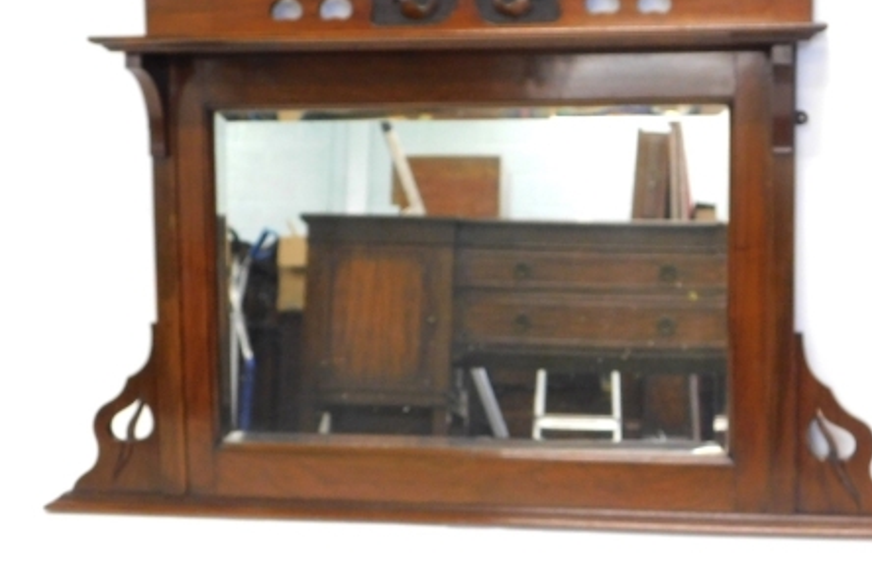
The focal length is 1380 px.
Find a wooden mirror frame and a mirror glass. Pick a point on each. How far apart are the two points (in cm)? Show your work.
Wooden mirror frame: pixel (482, 65), depth ≈ 189.2 cm
Mirror glass: pixel (474, 278), depth ≈ 196.7 cm
Difference in the image plane ≈ 29.4 cm
Depth difference = 196.7 - 189.2 = 7.5 cm
Straight-line distance = √(difference in the image plane² + depth difference²) = √(29.4² + 7.5²) = 30.3 cm
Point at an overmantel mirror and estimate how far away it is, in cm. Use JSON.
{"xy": [484, 238], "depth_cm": 196.1}
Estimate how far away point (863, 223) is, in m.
1.876
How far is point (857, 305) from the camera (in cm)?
188.2
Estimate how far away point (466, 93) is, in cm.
189.7
